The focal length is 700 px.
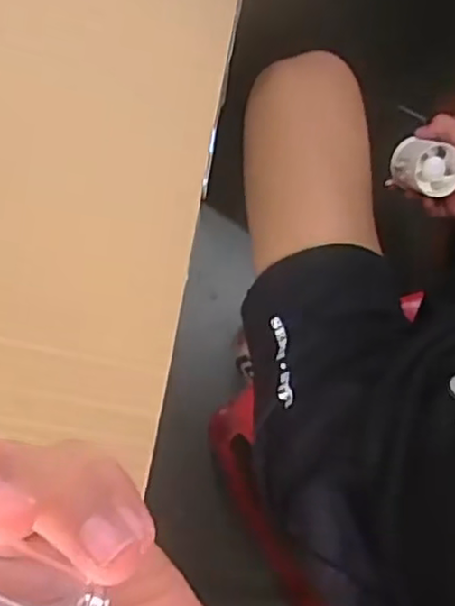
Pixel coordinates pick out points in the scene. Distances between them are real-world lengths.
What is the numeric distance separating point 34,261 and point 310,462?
32.5cm

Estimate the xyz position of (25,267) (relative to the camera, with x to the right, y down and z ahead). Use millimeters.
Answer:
(-191, -34, 672)

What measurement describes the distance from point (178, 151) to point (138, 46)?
0.346ft

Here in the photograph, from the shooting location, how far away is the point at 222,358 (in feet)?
4.021

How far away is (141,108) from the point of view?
0.620 m

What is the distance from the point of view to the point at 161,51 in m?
0.583

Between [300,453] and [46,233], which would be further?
[46,233]

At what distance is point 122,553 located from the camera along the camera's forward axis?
0.161 meters

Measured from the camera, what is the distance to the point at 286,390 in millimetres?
593

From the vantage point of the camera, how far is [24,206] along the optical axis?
650 mm

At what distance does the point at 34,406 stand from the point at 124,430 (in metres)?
0.092

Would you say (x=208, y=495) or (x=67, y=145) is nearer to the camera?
(x=67, y=145)

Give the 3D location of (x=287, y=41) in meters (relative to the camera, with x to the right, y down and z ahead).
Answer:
(0.106, -0.461, 1.231)

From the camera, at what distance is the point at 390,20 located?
124.2 centimetres

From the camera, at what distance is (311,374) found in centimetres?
58.6

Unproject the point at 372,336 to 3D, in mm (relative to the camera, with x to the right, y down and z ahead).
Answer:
(127, 30, 609)

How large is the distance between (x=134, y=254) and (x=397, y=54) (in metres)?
0.872

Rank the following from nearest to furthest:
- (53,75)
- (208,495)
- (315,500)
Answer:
(315,500), (53,75), (208,495)

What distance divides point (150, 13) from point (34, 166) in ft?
0.566

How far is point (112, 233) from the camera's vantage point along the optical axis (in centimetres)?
68.1

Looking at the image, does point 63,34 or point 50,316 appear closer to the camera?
point 63,34

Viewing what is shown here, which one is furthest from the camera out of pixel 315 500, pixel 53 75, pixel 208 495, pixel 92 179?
pixel 208 495

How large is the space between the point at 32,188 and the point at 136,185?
95mm
